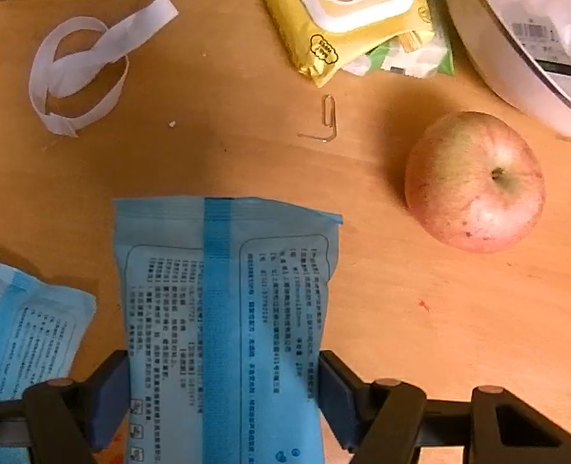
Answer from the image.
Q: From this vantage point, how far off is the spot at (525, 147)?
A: 9.0 inches
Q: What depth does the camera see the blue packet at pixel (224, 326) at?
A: 4.7 inches
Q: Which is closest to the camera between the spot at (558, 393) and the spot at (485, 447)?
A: the spot at (485, 447)
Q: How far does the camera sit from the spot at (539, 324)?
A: 10.8 inches
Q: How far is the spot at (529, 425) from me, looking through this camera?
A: 2.9 inches
